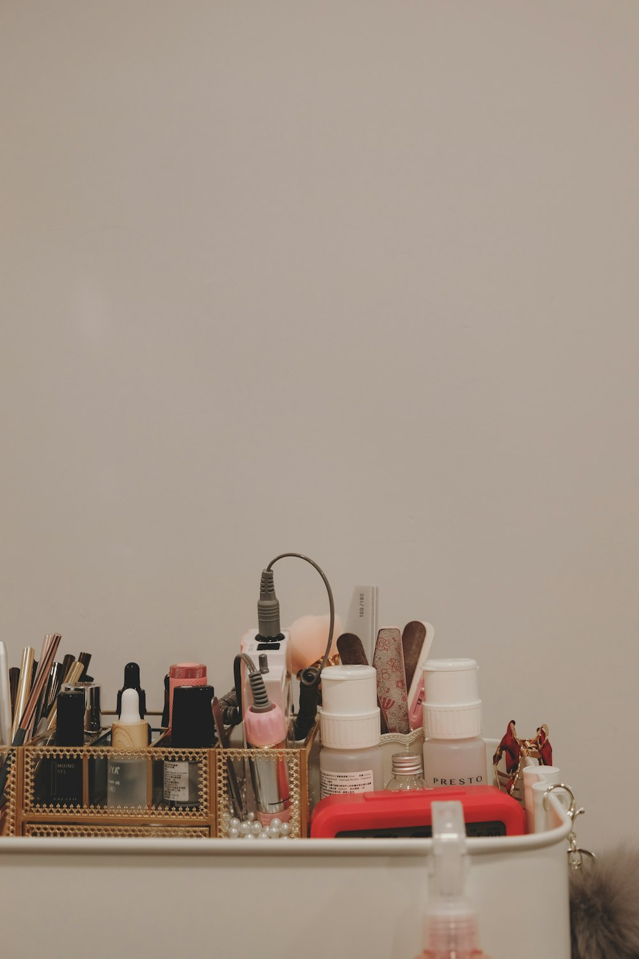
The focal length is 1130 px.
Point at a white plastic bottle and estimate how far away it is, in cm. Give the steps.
Pixel: (349, 731)
Edges: (349, 665), (351, 791)
Size in pixels = √((351 - 349)² + (791 - 665)²) = 126 px
True size ≈ 10.1 cm
Distance = focal length · true size / size in pixels = 1130 · 10.1 / 126 = 90.6 cm
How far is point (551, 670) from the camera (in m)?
1.171
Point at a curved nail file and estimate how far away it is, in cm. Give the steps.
Pixel: (392, 679)
Edges: (386, 629), (397, 732)
Size in pixels = √((397 - 386)² + (732 - 629)²) = 104 px
True size ≈ 9.0 cm
Distance = focal length · true size / size in pixels = 1130 · 9.0 / 104 = 97.8 cm
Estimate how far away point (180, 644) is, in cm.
119.0
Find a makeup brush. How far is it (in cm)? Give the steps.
Pixel: (36, 686)
Edges: (16, 745), (55, 633)
Size in pixels = √((55 - 16)² + (745 - 633)²) = 119 px
True size ≈ 10.2 cm
Distance = focal length · true size / size in pixels = 1130 · 10.2 / 119 = 96.9 cm
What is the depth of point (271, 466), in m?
1.205
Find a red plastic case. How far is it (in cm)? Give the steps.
Pixel: (416, 812)
Edges: (312, 816), (523, 810)
Size in pixels = √((523 - 312)² + (816 - 810)²) = 211 px
True size ≈ 16.0 cm
Distance = focal length · true size / size in pixels = 1130 · 16.0 / 211 = 85.7 cm
